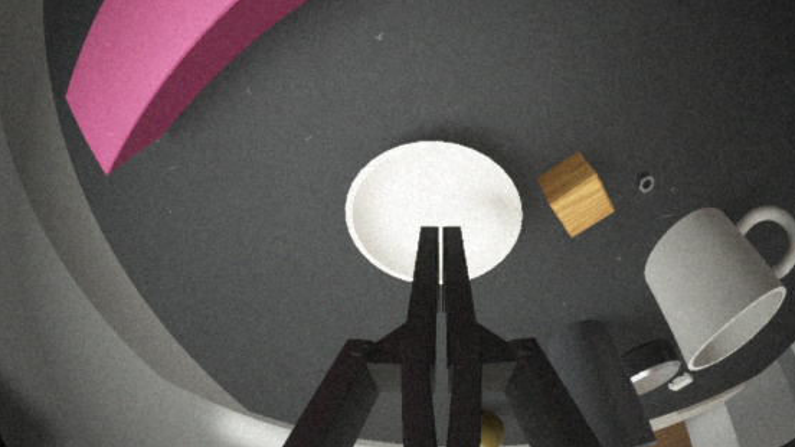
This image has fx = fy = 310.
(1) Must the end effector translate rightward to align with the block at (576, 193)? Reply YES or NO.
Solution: YES
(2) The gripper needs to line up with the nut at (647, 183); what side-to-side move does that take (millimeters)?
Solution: right by 115 millimeters
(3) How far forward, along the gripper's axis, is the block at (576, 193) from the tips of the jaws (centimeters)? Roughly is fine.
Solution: 1 centimeter
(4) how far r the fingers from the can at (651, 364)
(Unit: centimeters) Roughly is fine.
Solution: 27 centimeters
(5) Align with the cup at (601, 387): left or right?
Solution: right
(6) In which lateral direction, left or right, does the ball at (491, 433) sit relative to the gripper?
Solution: right
